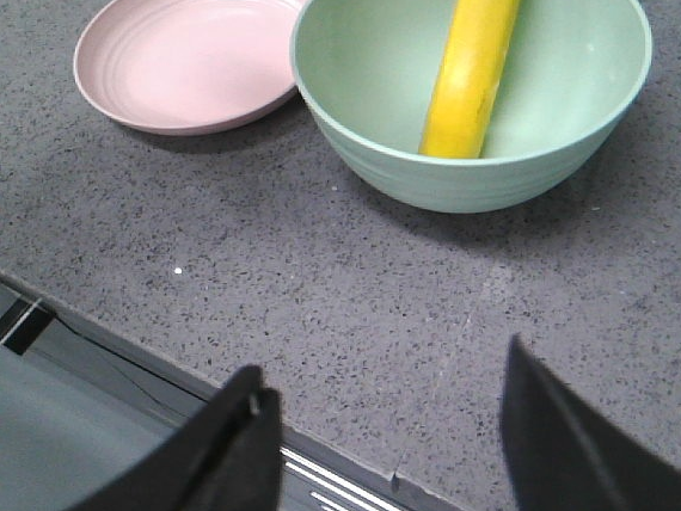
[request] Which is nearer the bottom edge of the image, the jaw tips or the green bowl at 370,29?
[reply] the jaw tips
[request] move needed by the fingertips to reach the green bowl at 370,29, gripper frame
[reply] 0.009 metres to the left, then 0.066 metres up, then 0.327 metres forward
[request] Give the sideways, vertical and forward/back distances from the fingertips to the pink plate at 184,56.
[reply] 0.162 metres to the left, then 0.044 metres up, then 0.406 metres forward
